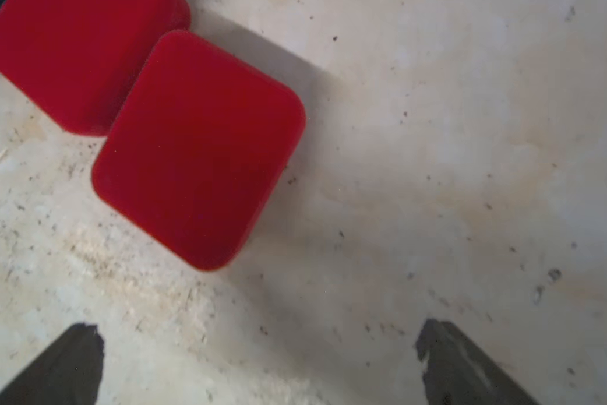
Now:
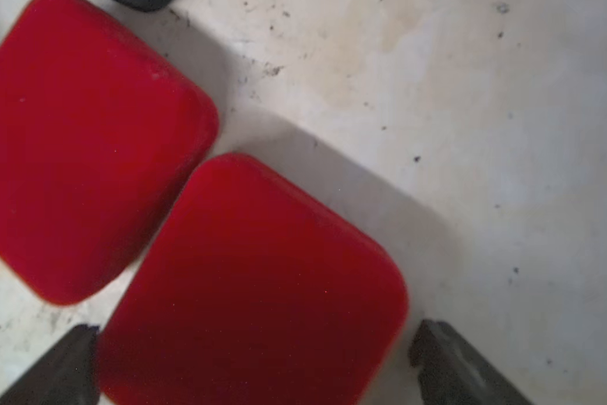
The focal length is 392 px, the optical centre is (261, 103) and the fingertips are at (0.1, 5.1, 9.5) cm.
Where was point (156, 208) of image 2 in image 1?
[144, 68]
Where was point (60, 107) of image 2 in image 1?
out of view
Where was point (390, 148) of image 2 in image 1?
[315, 32]
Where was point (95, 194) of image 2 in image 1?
[100, 53]
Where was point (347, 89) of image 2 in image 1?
out of view
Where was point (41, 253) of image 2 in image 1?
[64, 95]
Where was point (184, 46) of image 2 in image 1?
out of view
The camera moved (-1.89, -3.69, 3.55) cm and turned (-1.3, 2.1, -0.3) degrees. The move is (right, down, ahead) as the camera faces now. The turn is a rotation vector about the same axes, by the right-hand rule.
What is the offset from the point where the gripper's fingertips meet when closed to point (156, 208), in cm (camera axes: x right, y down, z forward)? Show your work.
In image 1: (144, 68)
Lens distortion: small
Without the rotation = (144, 68) rotated by (1.3, -2.1, 0.3) degrees = (128, 58)
Shift in y = 58 - 208 = -150 px
Pixels from centre = 58 - 103 = -45 px
Depth = (focal length × move down - pixels from centre × move ahead) / shift = (392 × (-3.69) - (-45) × 3.55) / (-150) = (-1446.48 - (-159.75)) / (-150) = -1286.73 / (-150) = 8.6 cm
Right of the camera = (x - centre x) × depth / focal length = (156 - 261) × 8.6 / 392 = -2.3 cm
Down from the camera = (y - centre y) × depth / focal length = (208 - 103) × 8.6 / 392 = 2.3 cm
Offset = (right, down, depth) - fingertips = (-2.3, 2.3, 8.6) - (0.1, 5.1, 9.5) = (-2.4, -2.8, -0.9) cm
Between the fingers? no
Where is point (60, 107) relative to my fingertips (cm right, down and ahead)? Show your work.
In image 1: out of view, so can't triangulate
Depth ≈ 9.0 cm
Right of the camera = (x - centre x) × depth / focal length = (60 - 261) × 9.0 / 392 = -4.6 cm
Down from the camera = (y - centre y) × depth / focal length = (107 - 103) × 9.0 / 392 = 0.1 cm
Offset = (right, down, depth) - fingertips = (-4.6, 0.1, 9.0) - (0.1, 5.1, 9.5) = (-4.7, -5.0, -0.5) cm
Between the fingers? no
